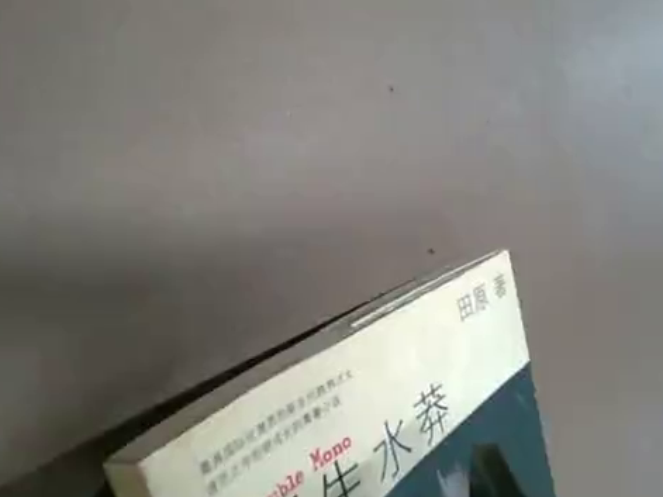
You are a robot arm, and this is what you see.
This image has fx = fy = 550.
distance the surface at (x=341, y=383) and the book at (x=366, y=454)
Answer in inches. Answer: Approximately 0.9 in
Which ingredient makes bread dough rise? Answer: Yeast
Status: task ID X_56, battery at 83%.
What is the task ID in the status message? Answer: X_56
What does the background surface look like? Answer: A plain, greyish surface
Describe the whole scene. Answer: A book with a cream and dark blue-green cover sits at an angle in the lower part of the photo, partly cut off by the bottom edge. Its cover has Chinese characters in dark print and some red lettering. The rest of the view is a plain greyish surface with a few tiny dark specks and a soft shadow on the left.
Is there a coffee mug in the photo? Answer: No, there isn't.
